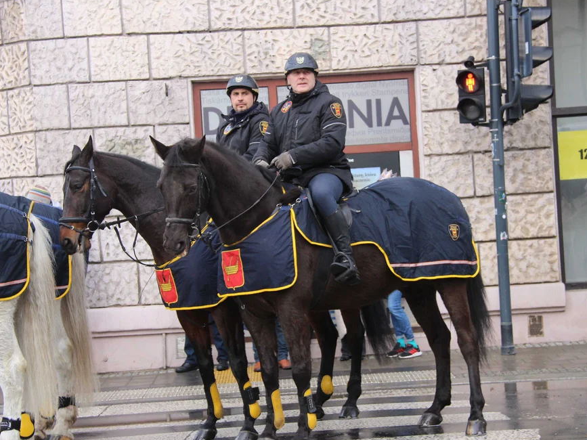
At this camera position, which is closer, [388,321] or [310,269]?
[310,269]

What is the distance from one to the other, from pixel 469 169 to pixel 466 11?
6.66ft

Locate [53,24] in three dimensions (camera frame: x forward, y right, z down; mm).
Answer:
(10237, -3030, -2471)

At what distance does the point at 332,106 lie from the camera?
6198mm

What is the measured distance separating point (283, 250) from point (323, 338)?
157cm

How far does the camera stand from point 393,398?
7599mm

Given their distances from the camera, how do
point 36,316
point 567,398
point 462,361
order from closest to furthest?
point 36,316 < point 567,398 < point 462,361

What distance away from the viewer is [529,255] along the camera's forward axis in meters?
10.3

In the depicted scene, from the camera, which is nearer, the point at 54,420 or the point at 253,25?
the point at 54,420

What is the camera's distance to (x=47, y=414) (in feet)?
19.7

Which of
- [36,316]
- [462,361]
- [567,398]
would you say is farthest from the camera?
[462,361]

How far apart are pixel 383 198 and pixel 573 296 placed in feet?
16.4

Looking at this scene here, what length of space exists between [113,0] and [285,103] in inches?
186

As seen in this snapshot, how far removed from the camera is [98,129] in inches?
405

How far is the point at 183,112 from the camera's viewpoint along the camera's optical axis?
10.3m

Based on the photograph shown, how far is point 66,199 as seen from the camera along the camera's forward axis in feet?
20.2

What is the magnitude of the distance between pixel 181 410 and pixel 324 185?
2.95 m

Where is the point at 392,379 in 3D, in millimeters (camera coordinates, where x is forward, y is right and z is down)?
(8598, 1054, 1699)

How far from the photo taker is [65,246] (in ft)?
19.6

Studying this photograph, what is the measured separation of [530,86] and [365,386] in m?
4.01

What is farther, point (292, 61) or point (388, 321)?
point (388, 321)

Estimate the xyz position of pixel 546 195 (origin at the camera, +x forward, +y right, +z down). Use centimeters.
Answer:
(1039, 325, -32)

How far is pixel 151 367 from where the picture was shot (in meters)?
10.1
